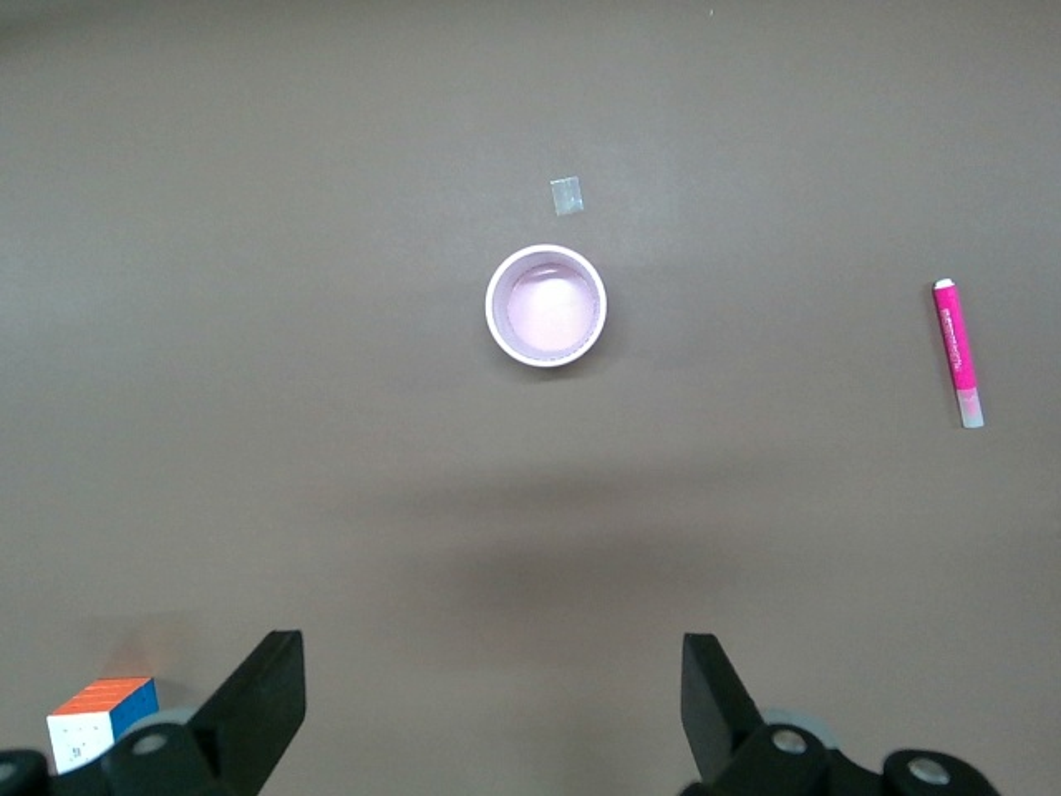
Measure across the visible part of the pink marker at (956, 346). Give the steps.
Real size ≈ 13.3 cm
Edge pixels: (942, 279), (974, 426)
Size in pixels = √((974 − 942)² + (426 − 279)²) = 150 px
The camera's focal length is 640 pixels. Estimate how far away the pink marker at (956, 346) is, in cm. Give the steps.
Distance = focal length × real size / size in pixels = 640 × 13.3 / 150 = 56.7 cm
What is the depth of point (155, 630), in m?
0.629
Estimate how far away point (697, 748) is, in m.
0.132
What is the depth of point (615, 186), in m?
0.557
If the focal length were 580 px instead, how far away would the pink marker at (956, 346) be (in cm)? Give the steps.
Distance = focal length × real size / size in pixels = 580 × 13.3 / 150 = 51.4 cm
